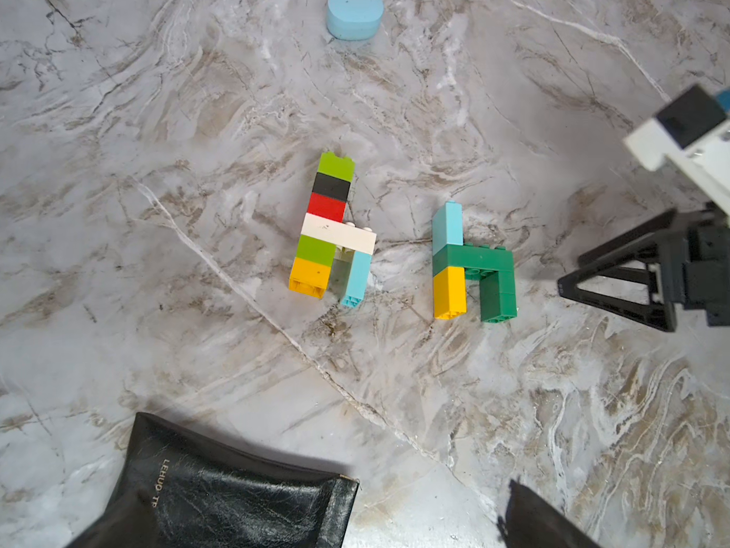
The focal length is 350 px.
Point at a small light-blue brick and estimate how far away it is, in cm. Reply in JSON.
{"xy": [449, 216], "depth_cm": 33.4}
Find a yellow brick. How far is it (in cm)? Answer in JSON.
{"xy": [449, 282], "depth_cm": 31.4}
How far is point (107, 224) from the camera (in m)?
0.315
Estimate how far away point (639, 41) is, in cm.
46.2
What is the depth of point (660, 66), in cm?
45.8
